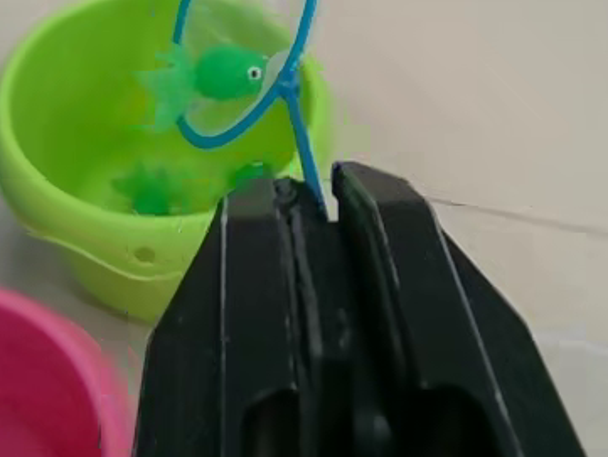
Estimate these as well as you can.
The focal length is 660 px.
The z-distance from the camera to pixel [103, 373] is eighteen centimetres.
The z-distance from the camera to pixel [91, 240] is twenty-one centimetres.
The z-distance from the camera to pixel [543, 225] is thirty-five centimetres.
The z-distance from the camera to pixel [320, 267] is seven centimetres.
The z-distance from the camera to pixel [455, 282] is seven centimetres.
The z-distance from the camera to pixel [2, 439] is twenty-three centimetres.
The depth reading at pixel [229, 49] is twenty centimetres.
